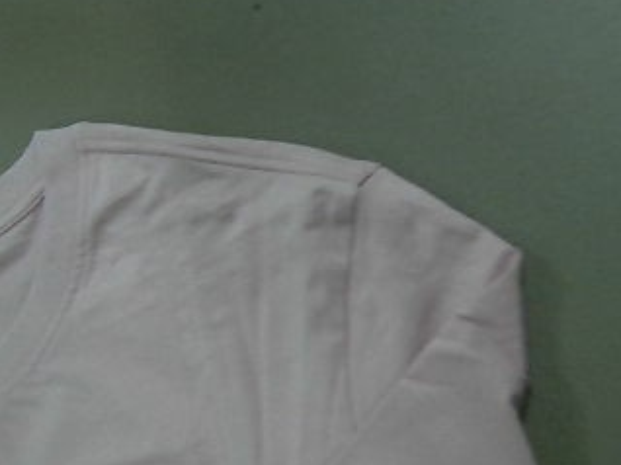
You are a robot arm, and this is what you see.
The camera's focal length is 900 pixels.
closer: the surface at (311, 243) or the surface at (555, 405) ... The surface at (555, 405)
depth to the surface at (561, 276) ... 30.0 cm
Distance (the surface at (397, 122), the surface at (235, 4)) ... 8.9 cm
